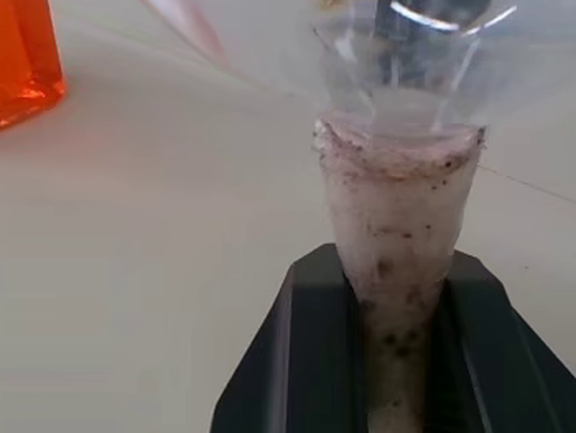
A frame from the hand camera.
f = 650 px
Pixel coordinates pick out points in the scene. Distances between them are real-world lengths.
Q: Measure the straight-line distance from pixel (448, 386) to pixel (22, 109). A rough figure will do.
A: 19 centimetres
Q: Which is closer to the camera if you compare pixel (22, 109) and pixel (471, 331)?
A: pixel (471, 331)
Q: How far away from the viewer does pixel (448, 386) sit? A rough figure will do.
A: 7 centimetres
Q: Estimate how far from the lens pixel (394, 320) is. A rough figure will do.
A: 7 centimetres
